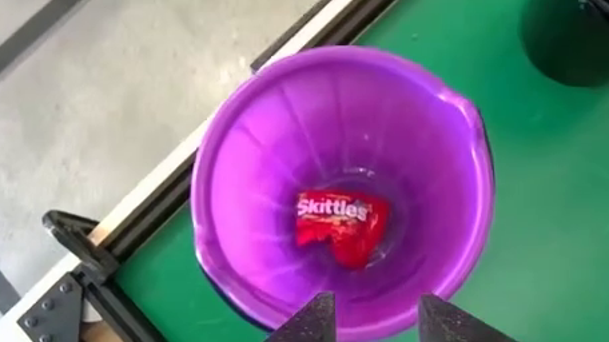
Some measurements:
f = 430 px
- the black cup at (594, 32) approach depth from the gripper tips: 21.6 cm
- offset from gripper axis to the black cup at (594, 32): 15.8 cm to the right, 8.6 cm up
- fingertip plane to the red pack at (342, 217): 23.2 cm
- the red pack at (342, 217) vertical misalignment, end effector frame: 4.7 cm down
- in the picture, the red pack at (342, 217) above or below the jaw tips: above
